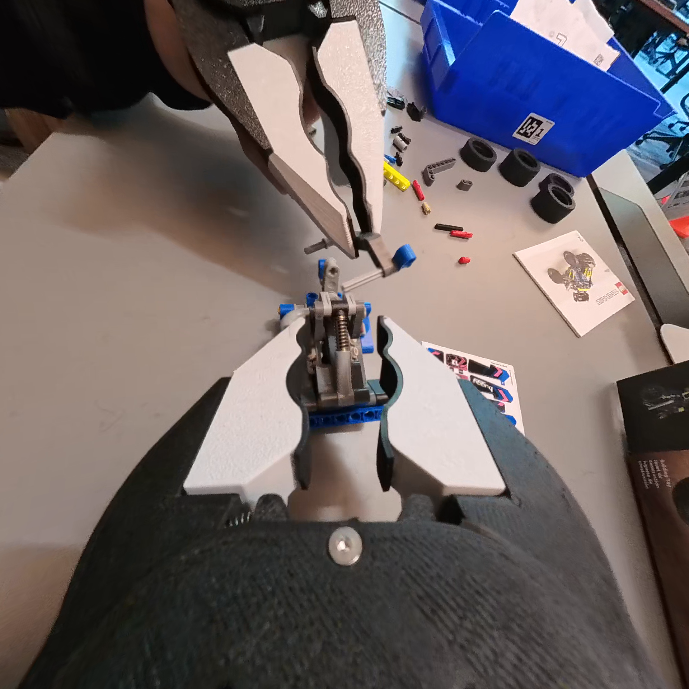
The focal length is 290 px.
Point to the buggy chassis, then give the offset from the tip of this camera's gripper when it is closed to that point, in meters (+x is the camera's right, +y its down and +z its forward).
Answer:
(337,357), offset (-0.003, 0.021, -0.018)

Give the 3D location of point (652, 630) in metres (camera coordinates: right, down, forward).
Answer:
(0.192, 0.179, 0.180)

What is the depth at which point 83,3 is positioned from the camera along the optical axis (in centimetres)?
16.0

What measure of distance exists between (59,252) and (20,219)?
3.0cm

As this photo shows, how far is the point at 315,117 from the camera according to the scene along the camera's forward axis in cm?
18.2

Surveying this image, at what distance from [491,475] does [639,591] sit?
241 millimetres

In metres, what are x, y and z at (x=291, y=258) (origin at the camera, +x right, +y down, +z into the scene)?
(-0.039, -0.063, 0.212)

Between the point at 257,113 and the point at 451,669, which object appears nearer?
the point at 451,669

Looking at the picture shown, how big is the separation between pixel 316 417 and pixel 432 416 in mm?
82

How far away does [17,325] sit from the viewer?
5.60 inches

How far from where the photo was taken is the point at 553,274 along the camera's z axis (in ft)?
1.012

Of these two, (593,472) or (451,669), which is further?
(593,472)

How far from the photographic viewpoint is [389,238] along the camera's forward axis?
0.254m

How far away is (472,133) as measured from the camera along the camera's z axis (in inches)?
15.38

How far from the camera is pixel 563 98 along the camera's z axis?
34.5cm

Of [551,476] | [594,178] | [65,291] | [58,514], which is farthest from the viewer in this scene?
[594,178]

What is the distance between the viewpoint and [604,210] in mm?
433

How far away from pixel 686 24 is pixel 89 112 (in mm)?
3632
